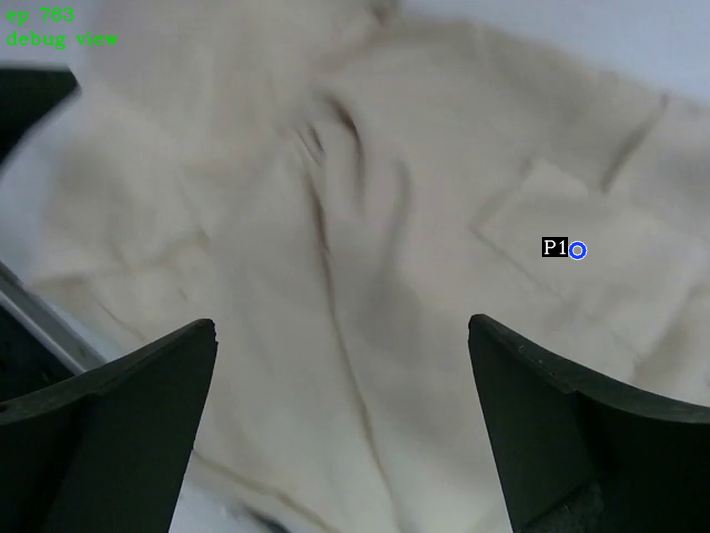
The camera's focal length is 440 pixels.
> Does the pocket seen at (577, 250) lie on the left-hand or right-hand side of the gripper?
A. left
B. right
B
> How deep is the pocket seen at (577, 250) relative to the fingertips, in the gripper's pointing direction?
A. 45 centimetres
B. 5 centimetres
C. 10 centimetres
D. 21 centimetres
C
